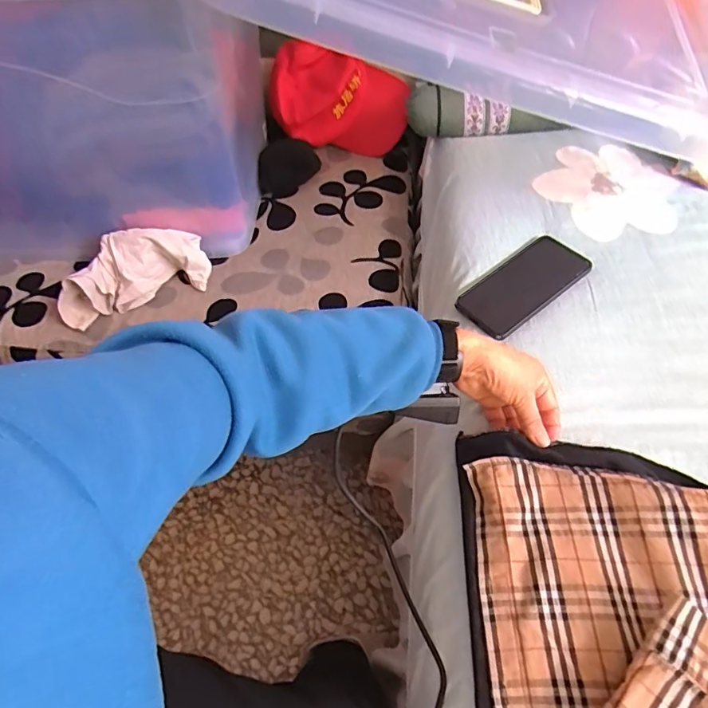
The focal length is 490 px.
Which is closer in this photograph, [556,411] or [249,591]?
[556,411]

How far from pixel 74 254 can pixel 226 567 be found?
60.8 cm

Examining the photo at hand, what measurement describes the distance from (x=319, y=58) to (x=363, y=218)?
0.295m

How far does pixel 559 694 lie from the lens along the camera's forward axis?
0.375 meters

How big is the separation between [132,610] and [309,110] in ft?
2.899

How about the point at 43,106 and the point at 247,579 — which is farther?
the point at 247,579

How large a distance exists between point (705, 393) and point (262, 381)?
0.464 m

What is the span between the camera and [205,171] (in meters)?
0.750

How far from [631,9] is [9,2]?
74.8cm

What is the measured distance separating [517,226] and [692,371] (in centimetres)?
27.4

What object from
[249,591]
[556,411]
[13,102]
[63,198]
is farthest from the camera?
[249,591]

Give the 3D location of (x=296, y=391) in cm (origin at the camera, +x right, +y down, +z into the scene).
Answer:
(-4.4, 2.8, 37.4)

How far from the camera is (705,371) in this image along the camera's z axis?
1.736ft

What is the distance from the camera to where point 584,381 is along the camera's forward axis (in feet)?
1.747

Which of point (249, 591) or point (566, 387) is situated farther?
point (249, 591)

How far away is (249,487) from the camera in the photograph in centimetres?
100.2

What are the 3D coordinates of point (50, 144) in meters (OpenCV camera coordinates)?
(-0.412, -0.284, 0.669)

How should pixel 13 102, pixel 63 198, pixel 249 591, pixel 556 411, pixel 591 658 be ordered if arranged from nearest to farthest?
pixel 591 658
pixel 556 411
pixel 13 102
pixel 63 198
pixel 249 591

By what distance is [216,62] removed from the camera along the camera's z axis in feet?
2.366

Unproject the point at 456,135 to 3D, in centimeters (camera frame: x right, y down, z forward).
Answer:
(16.7, -35.6, 80.4)

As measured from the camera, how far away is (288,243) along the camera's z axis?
79.8cm

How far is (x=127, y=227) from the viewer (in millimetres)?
733

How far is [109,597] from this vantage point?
0.645 ft
